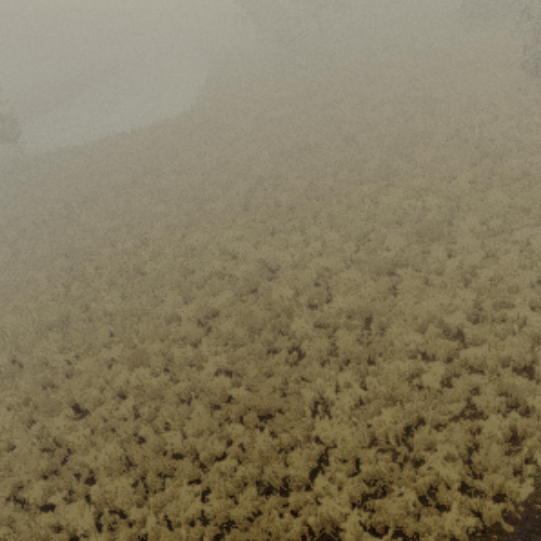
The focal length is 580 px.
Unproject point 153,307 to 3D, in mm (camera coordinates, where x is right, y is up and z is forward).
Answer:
(-3755, -1208, 18297)

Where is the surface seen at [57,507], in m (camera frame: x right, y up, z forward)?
(-4.45, -4.94, 11.68)

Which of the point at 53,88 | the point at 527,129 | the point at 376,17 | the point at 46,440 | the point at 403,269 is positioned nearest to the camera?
the point at 46,440

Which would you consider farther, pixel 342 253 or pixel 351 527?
pixel 342 253

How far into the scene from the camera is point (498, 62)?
29.7m

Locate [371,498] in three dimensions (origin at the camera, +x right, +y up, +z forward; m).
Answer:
(1.81, -4.14, 10.47)

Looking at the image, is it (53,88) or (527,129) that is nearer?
(527,129)

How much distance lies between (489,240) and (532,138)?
23.0ft

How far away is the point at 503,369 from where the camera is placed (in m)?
12.3

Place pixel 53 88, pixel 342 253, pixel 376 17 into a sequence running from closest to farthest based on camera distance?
pixel 342 253, pixel 376 17, pixel 53 88

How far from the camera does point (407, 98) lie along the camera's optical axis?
28.5m

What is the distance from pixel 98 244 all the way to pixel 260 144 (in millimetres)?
10170

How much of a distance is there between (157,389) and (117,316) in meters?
4.28

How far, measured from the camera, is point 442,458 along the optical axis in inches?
408

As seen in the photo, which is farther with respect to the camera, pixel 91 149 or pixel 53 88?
pixel 53 88

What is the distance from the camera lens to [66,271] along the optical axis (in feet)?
73.9

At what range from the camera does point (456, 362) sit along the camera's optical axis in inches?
493

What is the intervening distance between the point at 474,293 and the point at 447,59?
22885 millimetres

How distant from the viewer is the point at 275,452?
38.2ft

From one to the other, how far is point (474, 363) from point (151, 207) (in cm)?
1683
